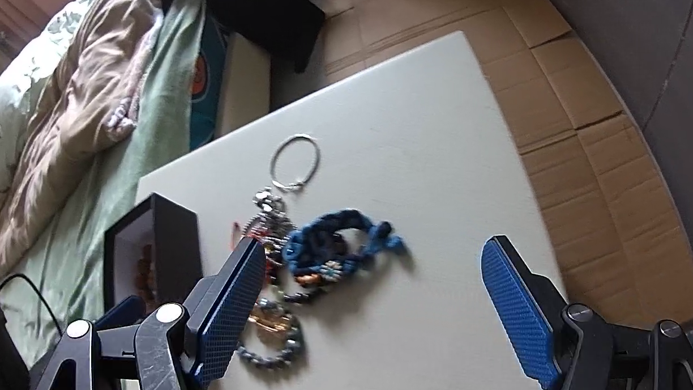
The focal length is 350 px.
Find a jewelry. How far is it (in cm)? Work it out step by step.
Pixel: (302, 182)
Edge pixels: (280, 190), (308, 135)
Size in the image = √((308 − 280)² + (190 − 135)²) = 62 px
Physical size ≈ 5.4 cm
Depth = focal length × physical size ÷ size in the image = 350 × 5.4 ÷ 62 = 30.5 cm
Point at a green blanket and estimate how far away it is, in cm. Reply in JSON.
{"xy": [166, 102], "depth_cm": 52.5}
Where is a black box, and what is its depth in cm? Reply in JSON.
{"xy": [160, 230], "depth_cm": 26.2}
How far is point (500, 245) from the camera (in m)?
0.100
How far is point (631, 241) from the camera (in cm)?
49.0
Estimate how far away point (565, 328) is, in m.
0.067
